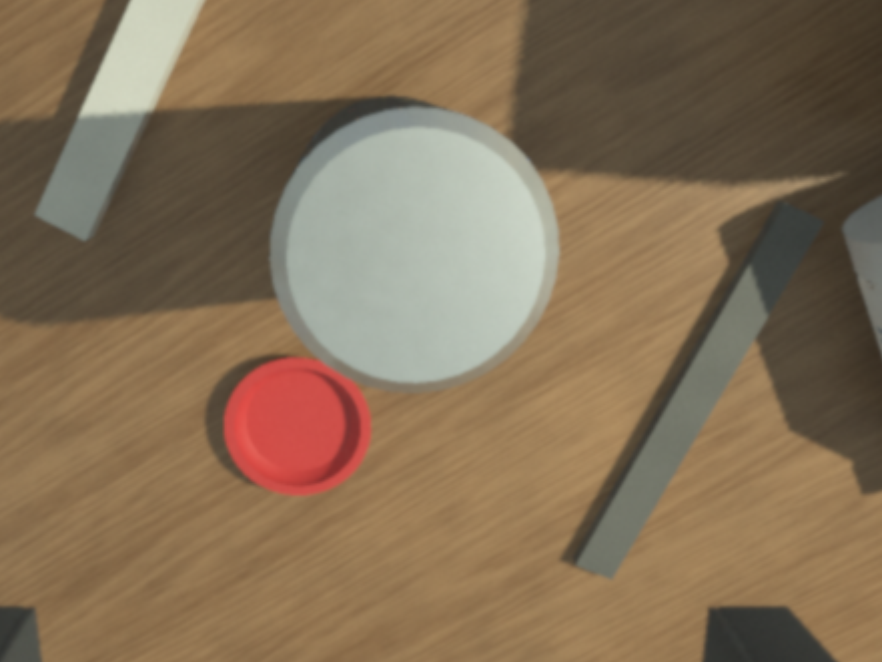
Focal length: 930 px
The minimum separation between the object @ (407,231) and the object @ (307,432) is 31 mm.
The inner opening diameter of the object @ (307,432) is 47 mm.
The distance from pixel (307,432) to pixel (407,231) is 156 mm.
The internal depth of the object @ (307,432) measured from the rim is 6 mm.
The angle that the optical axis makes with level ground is 73 degrees.
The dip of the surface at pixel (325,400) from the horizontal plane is 0 degrees.
